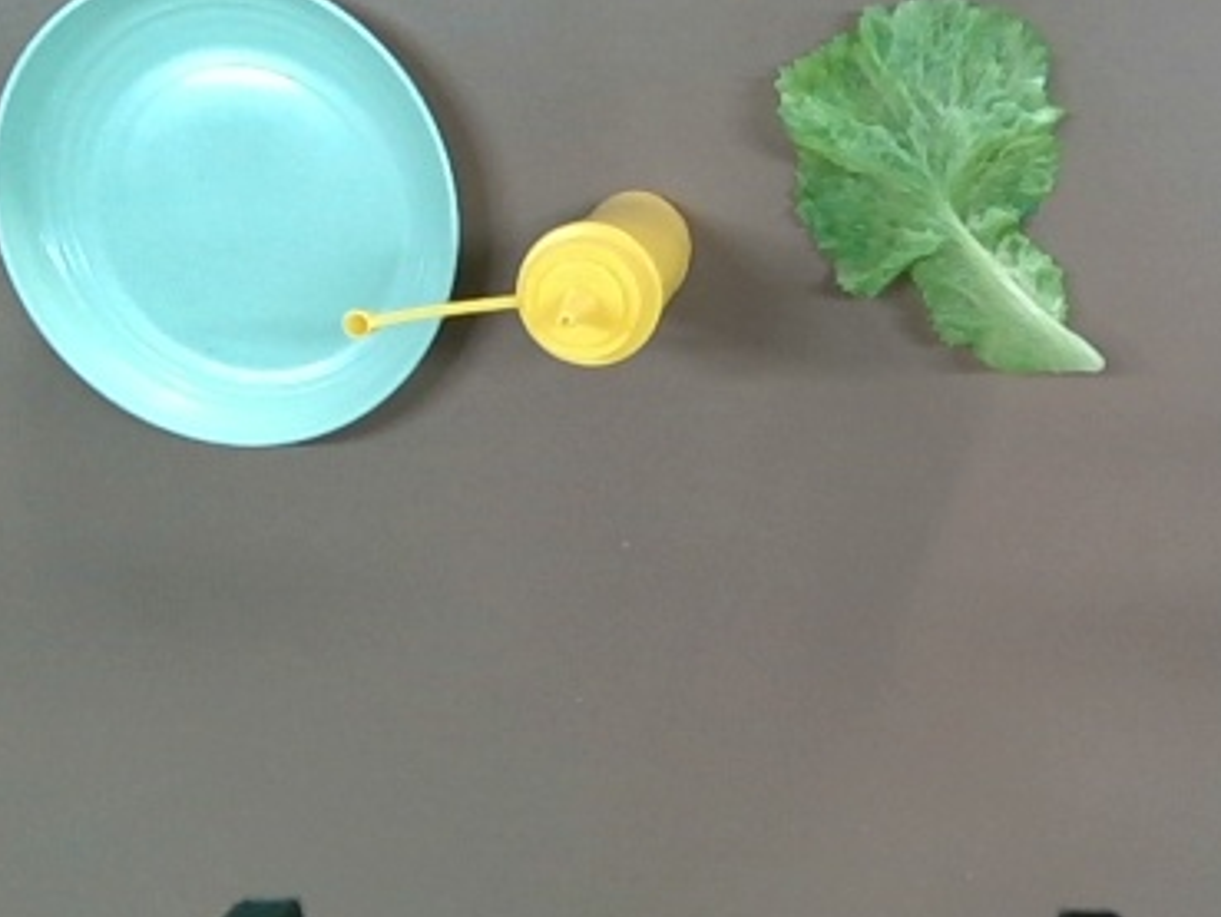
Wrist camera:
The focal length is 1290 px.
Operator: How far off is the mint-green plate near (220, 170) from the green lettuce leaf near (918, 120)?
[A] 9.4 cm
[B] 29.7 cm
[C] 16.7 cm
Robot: [B] 29.7 cm
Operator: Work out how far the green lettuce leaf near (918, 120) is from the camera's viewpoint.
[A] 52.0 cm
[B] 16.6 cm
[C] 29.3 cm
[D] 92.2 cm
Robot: [A] 52.0 cm
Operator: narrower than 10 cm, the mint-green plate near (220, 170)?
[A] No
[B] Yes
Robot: [A] No
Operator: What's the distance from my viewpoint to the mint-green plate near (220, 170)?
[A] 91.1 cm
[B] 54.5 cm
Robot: [B] 54.5 cm
